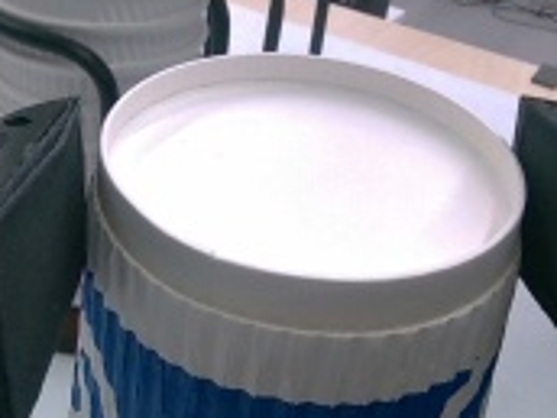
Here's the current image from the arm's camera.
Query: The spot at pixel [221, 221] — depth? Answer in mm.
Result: 78
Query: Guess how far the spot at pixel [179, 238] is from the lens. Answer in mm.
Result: 73
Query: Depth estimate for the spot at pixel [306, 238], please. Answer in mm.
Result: 78
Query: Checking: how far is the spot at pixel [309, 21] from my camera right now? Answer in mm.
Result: 593
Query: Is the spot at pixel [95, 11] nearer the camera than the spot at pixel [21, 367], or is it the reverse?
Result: spot at pixel [21, 367]
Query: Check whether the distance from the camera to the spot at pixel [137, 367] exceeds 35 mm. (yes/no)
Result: Yes.
